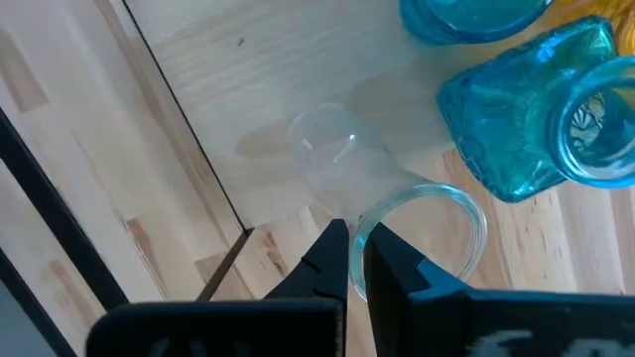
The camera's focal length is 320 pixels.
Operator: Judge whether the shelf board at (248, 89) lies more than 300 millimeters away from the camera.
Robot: no
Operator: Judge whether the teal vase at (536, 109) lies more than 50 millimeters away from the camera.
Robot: yes
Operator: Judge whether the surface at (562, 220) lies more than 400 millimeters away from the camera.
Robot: no
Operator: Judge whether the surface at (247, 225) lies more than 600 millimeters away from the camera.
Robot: no
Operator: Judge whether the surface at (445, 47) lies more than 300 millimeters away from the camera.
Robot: no
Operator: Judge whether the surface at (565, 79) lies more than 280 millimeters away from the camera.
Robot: no
